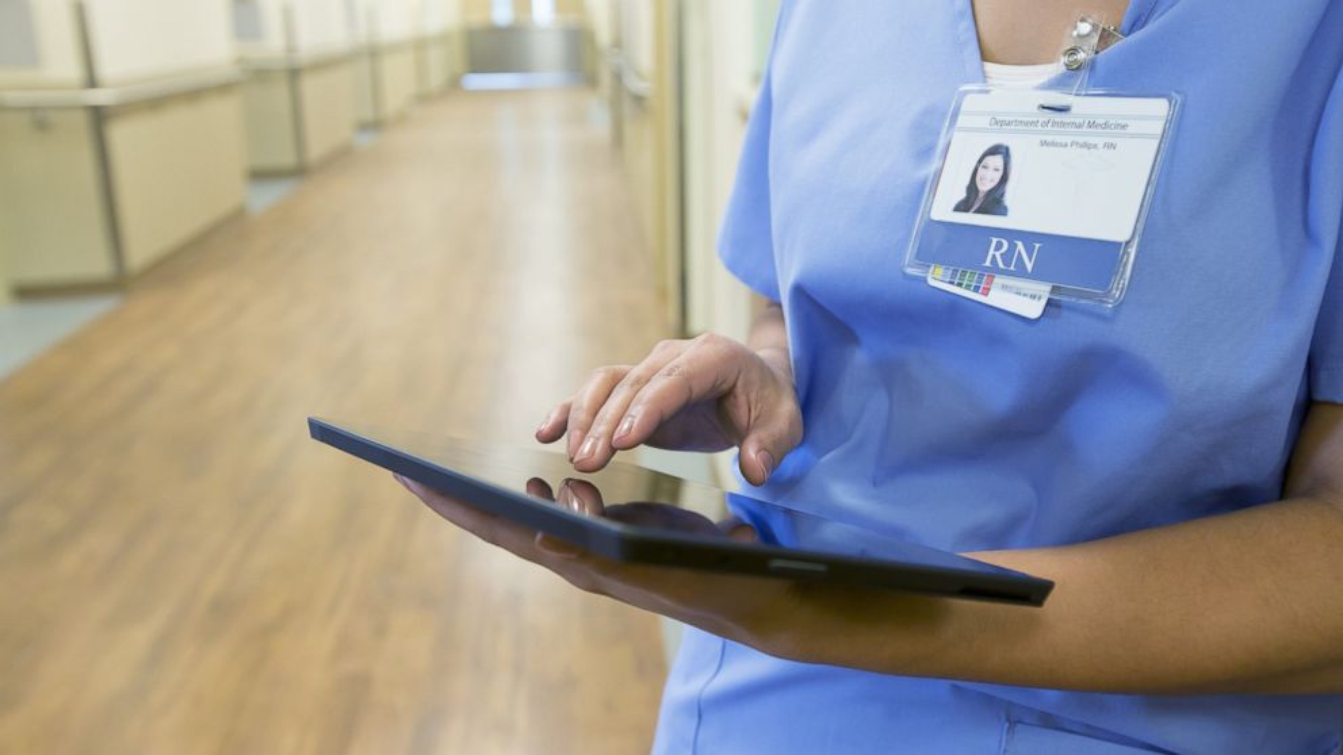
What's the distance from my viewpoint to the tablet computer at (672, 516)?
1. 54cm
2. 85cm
1
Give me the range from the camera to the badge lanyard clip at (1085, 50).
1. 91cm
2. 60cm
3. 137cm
2
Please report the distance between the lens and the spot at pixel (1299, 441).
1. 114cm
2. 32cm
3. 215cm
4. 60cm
4
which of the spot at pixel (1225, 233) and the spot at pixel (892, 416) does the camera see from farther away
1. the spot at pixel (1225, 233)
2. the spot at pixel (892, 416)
2
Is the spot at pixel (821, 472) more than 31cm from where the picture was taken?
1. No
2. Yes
2
